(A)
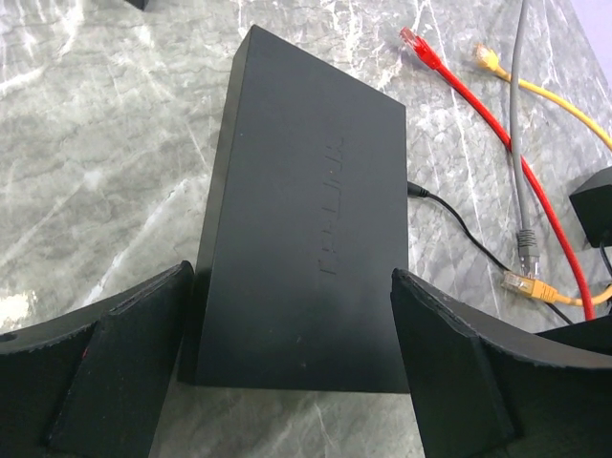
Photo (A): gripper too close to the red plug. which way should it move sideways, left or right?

Left

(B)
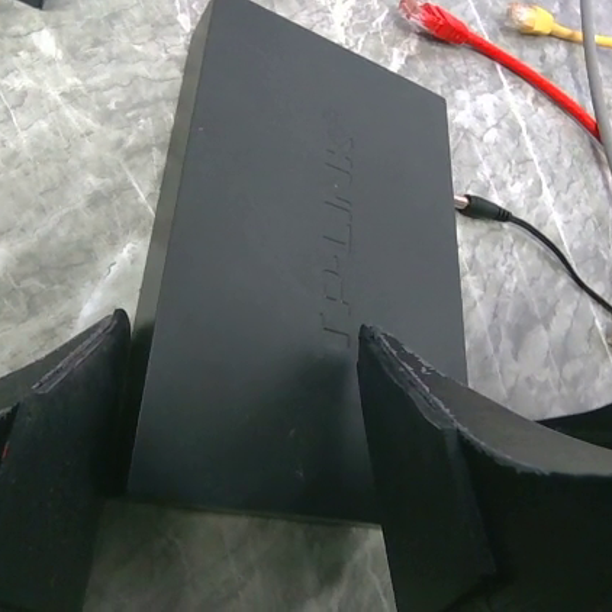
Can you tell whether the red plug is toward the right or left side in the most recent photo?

Right

